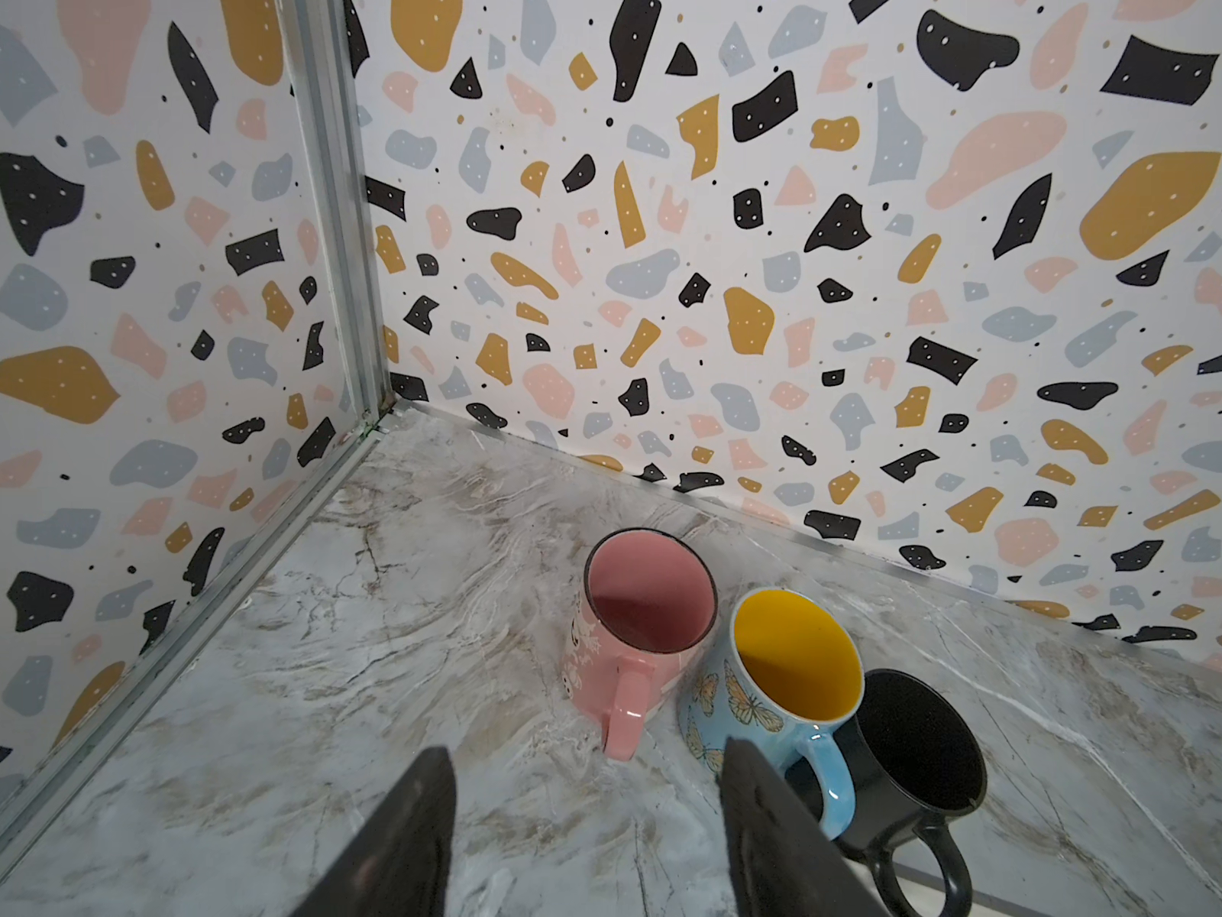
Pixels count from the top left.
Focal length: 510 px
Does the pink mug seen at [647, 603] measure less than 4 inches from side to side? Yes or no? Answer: Yes.
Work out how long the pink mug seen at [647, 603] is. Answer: 5 inches.
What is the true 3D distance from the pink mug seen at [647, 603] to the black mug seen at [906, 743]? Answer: 8 inches.
